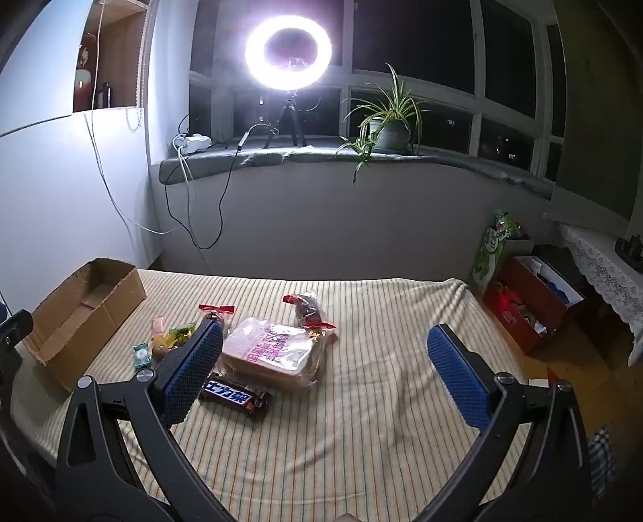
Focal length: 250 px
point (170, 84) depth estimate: 62.2 centimeters
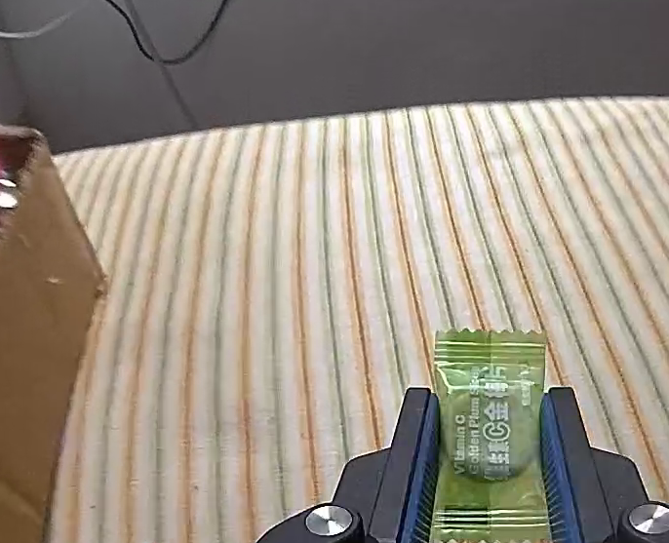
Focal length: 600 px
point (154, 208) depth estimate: 24.3 centimeters
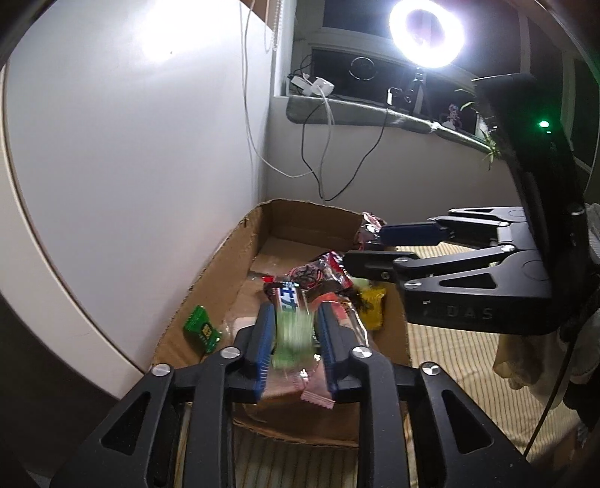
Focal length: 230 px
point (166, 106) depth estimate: 16.8 centimeters
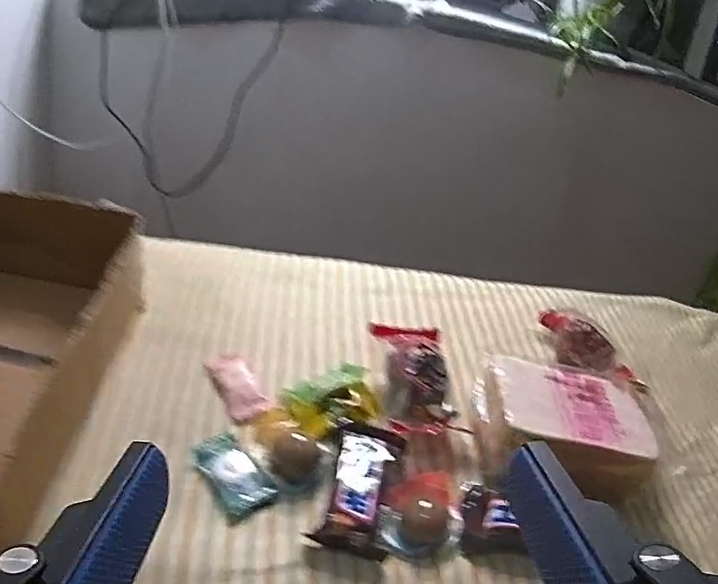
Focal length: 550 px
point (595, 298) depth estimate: 46.6 centimeters
